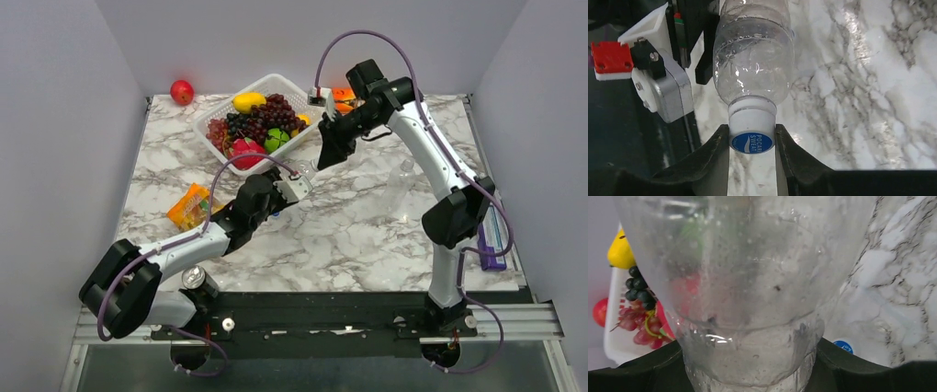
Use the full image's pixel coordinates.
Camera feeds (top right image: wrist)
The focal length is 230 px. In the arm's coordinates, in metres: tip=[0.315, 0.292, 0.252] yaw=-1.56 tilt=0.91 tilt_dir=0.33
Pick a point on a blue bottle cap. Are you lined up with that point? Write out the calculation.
Blue bottle cap: at (753, 142)
Going straight down, the gripper lands at: (753, 129)
Offset right in the image ≈ 0.016 m
Offset up in the image ≈ 0.000 m
Image right, in the arm's axes = (cos(yaw), sin(yaw)) = (cos(-1.56), sin(-1.56)) = (0.011, -1.000)
Image up, in the arm's axes = (-sin(yaw), cos(yaw)) = (1.000, 0.011)
Move = offset right × image right + offset up × image up = 0.016 × (0.011, -1.000) + 0.000 × (1.000, 0.011) = (0.000, -0.016) m
New position = tip + move = (0.315, 0.292) + (0.000, -0.016) = (0.315, 0.276) m
Length of the move = √(0.000² + (-0.016)²) = 0.016 m
Lined up (within 0.02 m)? 0.016 < 0.02, so yes
